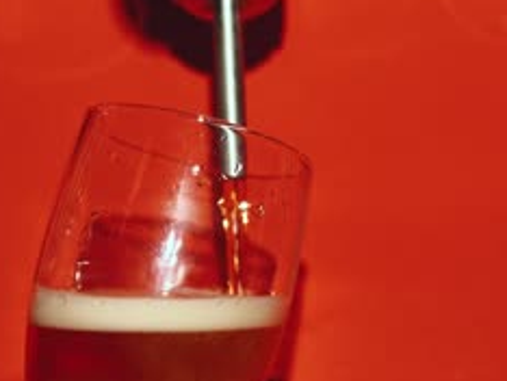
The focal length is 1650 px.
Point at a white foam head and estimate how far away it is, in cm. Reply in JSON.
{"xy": [154, 312], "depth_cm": 52.0}
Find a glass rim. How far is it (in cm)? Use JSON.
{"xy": [204, 122], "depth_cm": 55.0}
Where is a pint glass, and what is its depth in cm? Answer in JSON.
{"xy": [150, 330], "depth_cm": 51.6}
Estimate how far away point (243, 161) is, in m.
0.562
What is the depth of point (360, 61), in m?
0.679
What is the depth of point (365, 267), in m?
0.661
